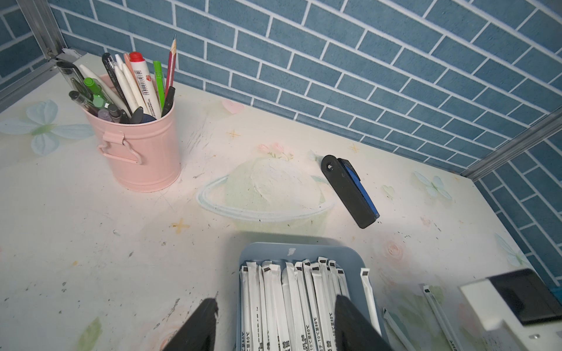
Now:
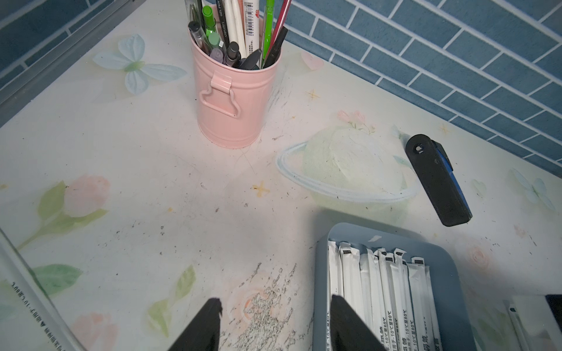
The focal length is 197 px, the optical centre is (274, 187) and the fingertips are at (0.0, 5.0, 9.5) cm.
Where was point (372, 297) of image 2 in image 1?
[292, 308]
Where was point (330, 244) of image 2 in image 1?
[250, 265]
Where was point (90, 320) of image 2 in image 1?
out of view
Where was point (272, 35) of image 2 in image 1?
[164, 93]
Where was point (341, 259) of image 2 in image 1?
[263, 277]
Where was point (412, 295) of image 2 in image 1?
[334, 297]
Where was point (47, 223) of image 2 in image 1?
out of view
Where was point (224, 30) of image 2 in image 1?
[120, 92]
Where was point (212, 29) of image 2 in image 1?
[99, 94]
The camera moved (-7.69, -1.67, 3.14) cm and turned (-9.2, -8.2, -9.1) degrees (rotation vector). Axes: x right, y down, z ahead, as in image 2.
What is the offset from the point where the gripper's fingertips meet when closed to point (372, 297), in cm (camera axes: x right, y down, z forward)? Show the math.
In image 1: (292, 308)
Lens distortion: small
With the camera's turn undone = (292, 308) rotated by (9.2, 8.2, 9.1) degrees = (302, 273)
Disparity in x = 302 − 372 = -70 px
Pixels from centre = 302 − 274 = 28 px
Depth = (focal length × move right − pixels from centre × move ahead) ÷ disparity = (197 × (-7.69) − 28 × 3.14) ÷ (-70) = (-1514.93 − 87.92) ÷ (-70) = -1602.85 ÷ (-70) = 22.9 cm
Right of the camera ≈ 11.4 cm
Down from the camera ≈ 12.0 cm
From the fingertips = (right, down, depth) − fingertips = (11.4, 12.0, 22.9) − (0.0, 5.0, 9.5) = (11.4, 7.0, 13.4) cm
Would closing now pinch that exact spot? no
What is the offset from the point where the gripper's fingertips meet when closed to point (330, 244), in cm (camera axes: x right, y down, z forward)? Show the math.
In image 1: (250, 265)
Lens distortion: small
With the camera's turn undone = (250, 265) rotated by (9.2, 8.2, 9.1) degrees = (270, 228)
Disparity in x = 270 − 330 = -60 px
Pixels from centre = 270 − 274 = -4 px
Depth = (focal length × move right − pixels from centre × move ahead) ÷ disparity = (197 × (-7.69) − (-4) × 3.14) ÷ (-60) = (-1514.93 − (-12.56)) ÷ (-60) = -1502.37 ÷ (-60) = 25.0 cm
Right of the camera ≈ 7.1 cm
Down from the camera ≈ 6.8 cm
From the fingertips = (right, down, depth) − fingertips = (7.1, 6.8, 25.0) − (0.0, 5.0, 9.5) = (7.1, 1.8, 15.5) cm
Would closing now pinch that exact spot? no
